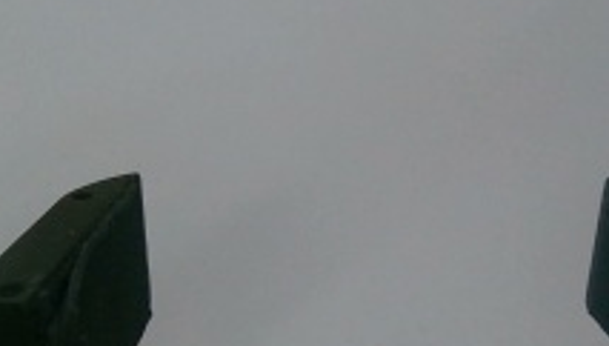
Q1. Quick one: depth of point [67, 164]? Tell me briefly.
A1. Point [67, 164] is at a depth of 25.3 centimeters.

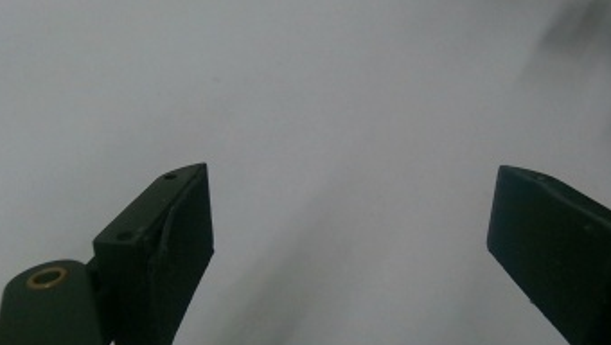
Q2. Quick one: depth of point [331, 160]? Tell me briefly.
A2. Point [331, 160] is at a depth of 18.7 centimeters.

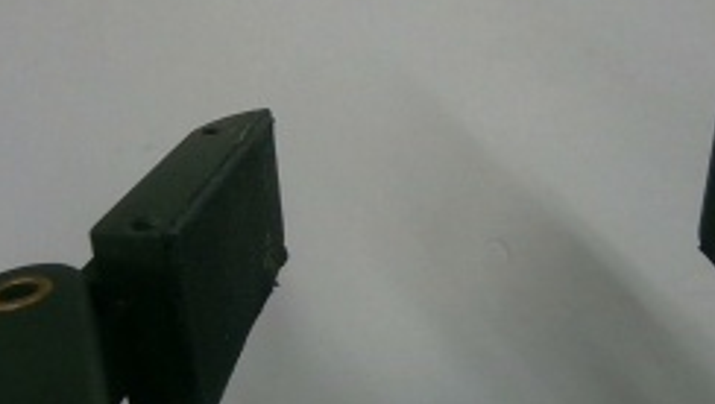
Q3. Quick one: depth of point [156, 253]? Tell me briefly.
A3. Point [156, 253] is at a depth of 7.2 centimeters.

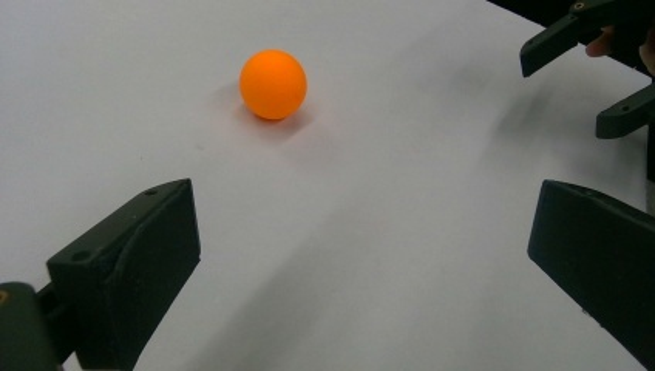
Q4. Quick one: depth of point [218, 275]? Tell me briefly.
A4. Point [218, 275] is at a depth of 14.9 centimeters.

